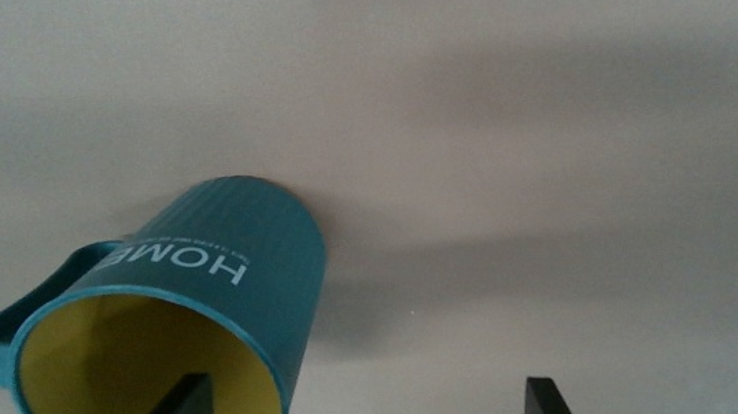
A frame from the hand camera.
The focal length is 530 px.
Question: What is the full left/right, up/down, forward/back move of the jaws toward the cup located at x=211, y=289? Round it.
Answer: It needs 0.05m to the left, 0.03m up and 0.00m back.

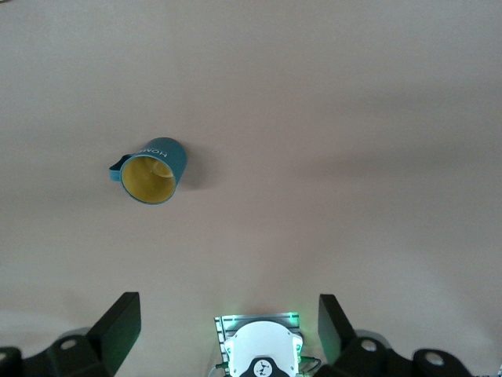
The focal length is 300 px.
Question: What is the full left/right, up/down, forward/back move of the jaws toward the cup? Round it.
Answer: It needs 0.17m to the left, 0.05m up and 0.38m forward.

